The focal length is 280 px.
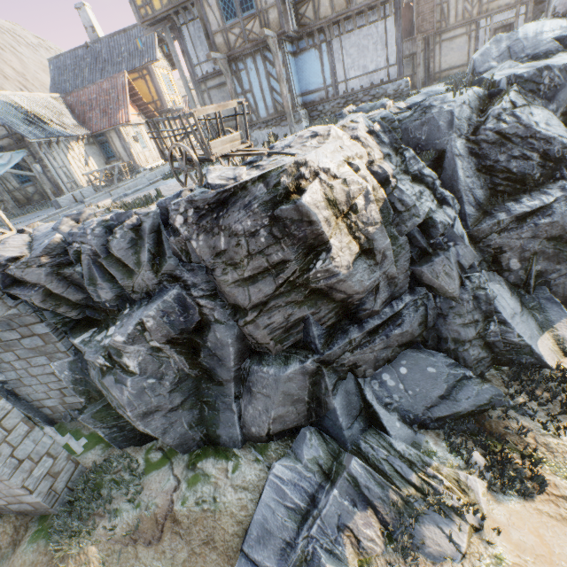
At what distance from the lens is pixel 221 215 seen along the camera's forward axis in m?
5.81

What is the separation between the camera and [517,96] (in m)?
9.30

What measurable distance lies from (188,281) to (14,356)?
22.5 feet

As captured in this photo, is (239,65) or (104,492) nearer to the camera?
(104,492)

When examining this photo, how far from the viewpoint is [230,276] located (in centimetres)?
620

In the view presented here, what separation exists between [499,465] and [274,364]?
587 centimetres

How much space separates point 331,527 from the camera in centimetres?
625

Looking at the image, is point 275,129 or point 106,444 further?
point 275,129

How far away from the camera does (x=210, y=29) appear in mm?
13094

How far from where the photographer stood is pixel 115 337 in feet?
21.5

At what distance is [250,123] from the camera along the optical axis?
1505cm

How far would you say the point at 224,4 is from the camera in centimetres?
1247

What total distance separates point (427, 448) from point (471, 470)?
1000 mm

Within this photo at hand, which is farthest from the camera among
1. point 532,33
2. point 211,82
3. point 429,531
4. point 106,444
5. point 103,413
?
point 211,82

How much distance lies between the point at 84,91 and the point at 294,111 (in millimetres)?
17159

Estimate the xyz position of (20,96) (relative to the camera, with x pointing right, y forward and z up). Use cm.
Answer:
(-1656, 1788, 1181)

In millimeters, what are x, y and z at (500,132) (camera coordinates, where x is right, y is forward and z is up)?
(6833, 8906, 4745)

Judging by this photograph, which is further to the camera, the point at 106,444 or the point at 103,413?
the point at 106,444

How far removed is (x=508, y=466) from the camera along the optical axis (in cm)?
672

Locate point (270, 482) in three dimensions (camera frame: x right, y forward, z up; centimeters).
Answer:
(-33, 720, -505)

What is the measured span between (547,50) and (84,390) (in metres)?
21.7

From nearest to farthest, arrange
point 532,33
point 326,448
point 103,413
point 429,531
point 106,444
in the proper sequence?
1. point 429,531
2. point 326,448
3. point 103,413
4. point 106,444
5. point 532,33

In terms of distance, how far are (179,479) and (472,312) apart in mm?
9377
